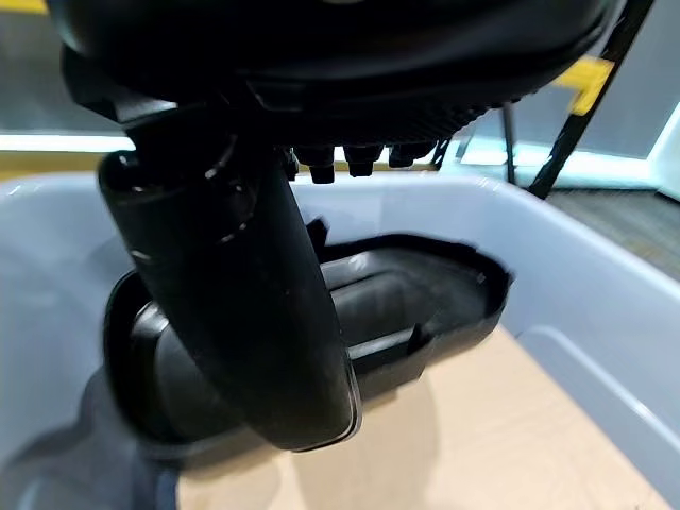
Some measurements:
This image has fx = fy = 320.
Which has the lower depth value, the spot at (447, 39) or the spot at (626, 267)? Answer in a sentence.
Between the spot at (447, 39) and the spot at (626, 267), the one that comes first in depth is the spot at (447, 39).
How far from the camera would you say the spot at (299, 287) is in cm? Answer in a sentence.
From the viewpoint of this photo, the spot at (299, 287) is 7.5 cm away.
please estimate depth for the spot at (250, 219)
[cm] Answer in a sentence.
From where the picture was taken, the spot at (250, 219) is about 6.2 cm away.
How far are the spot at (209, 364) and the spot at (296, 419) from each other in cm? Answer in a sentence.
Taking depth into account, the spot at (209, 364) and the spot at (296, 419) are 3.3 cm apart.
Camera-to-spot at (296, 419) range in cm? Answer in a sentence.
The photo places the spot at (296, 419) at a depth of 9.4 cm.
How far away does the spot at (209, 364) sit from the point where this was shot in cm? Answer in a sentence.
The depth of the spot at (209, 364) is 7.6 cm.
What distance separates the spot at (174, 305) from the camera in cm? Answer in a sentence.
The distance between the lens and the spot at (174, 305) is 6.5 cm.
